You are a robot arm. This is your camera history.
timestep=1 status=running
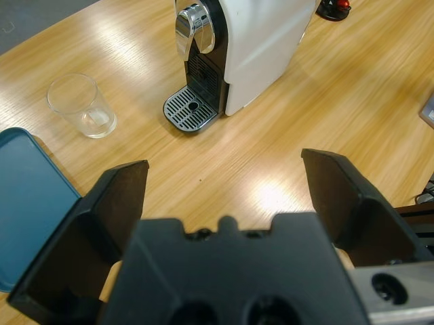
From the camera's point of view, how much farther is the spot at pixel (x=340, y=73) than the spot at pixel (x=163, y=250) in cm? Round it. 41
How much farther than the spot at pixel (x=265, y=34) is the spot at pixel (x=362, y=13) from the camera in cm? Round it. 27
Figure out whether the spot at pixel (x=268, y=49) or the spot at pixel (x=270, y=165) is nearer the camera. spot at pixel (x=268, y=49)
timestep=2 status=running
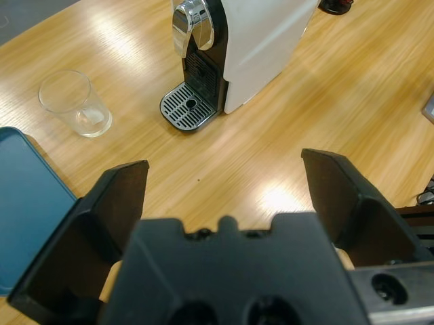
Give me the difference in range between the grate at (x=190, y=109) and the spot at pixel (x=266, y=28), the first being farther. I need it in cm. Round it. 11
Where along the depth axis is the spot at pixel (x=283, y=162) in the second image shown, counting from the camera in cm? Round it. 38
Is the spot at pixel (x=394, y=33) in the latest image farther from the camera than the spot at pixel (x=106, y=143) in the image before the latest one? yep
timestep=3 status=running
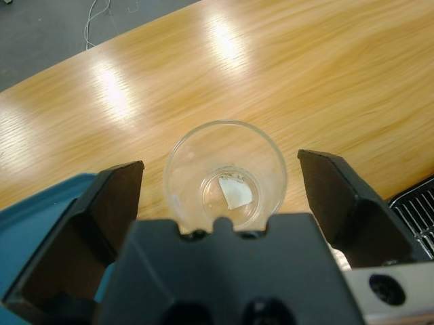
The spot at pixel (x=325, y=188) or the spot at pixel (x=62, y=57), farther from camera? spot at pixel (x=62, y=57)
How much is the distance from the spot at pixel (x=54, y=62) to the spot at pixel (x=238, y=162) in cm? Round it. 176
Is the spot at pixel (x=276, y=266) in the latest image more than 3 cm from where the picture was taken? yep
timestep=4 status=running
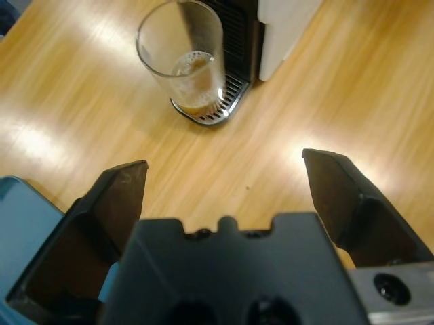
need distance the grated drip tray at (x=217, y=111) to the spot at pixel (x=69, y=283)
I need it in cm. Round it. 21
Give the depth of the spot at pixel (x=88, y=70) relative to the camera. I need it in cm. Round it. 29
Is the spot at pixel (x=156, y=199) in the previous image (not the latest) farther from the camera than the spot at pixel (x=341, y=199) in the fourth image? yep
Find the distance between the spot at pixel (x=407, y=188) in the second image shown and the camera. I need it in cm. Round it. 39
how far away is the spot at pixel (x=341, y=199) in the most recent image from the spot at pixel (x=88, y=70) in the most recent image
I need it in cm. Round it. 36
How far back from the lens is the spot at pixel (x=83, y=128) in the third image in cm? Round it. 24
